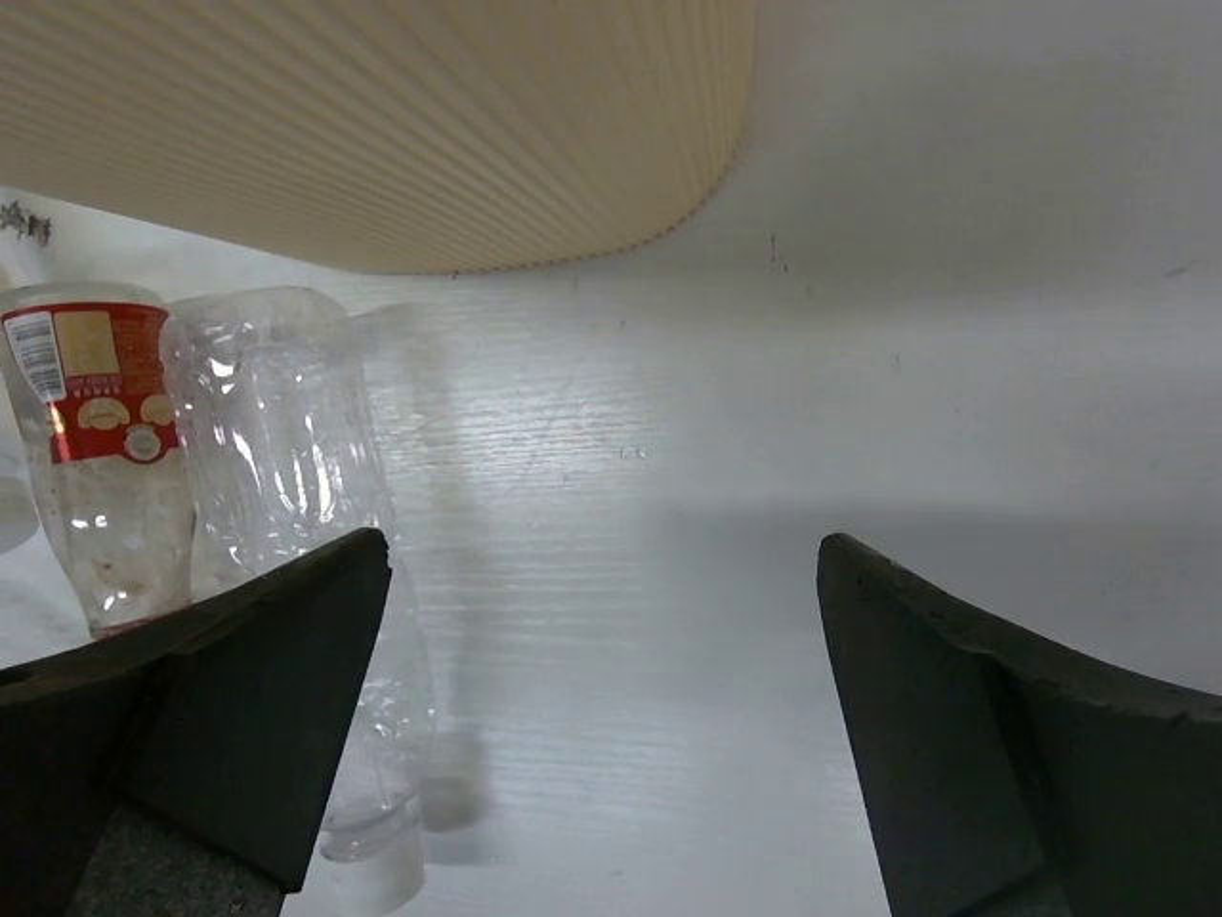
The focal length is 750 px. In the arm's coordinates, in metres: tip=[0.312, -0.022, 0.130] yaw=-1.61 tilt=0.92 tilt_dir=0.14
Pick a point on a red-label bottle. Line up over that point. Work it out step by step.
Red-label bottle: pixel (94, 449)
Spot straight below the gripper: (688, 516)
Offset right in the image ≈ -0.203 m
Offset up in the image ≈ 0.023 m
Image right, in the arm's axes = (cos(yaw), sin(yaw)) = (cos(-1.61), sin(-1.61)) = (-0.039, -0.999)
Image up, in the arm's axes = (-sin(yaw), cos(yaw)) = (0.999, -0.039)
Move = offset right * image right + offset up * image up = -0.203 * (-0.039, -0.999) + 0.023 * (0.999, -0.039) = (0.031, 0.202) m
Target = tip + move = (0.312, -0.022) + (0.031, 0.202) = (0.343, 0.180) m
Length of the move = sqrt(0.031^2 + 0.202^2) = 0.204 m
Lined up already (within 0.02 m)? 0.204 >= 0.02, so no
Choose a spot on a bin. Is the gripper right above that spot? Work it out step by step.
Bin: pixel (384, 115)
Spot straight below the gripper: (688, 516)
Offset right in the image ≈ -0.033 m
Offset up in the image ≈ 0.080 m
Image right, in the arm's axes = (cos(yaw), sin(yaw)) = (cos(-1.61), sin(-1.61)) = (-0.039, -0.999)
Image up, in the arm's axes = (-sin(yaw), cos(yaw)) = (0.999, -0.039)
Move = offset right * image right + offset up * image up = -0.033 * (-0.039, -0.999) + 0.080 * (0.999, -0.039) = (0.081, 0.030) m
Target = tip + move = (0.312, -0.022) + (0.081, 0.030) = (0.393, 0.008) m
Length of the move = sqrt(0.081^2 + 0.030^2) = 0.086 m
Lined up (within 0.02 m)? 0.086 >= 0.02, so no
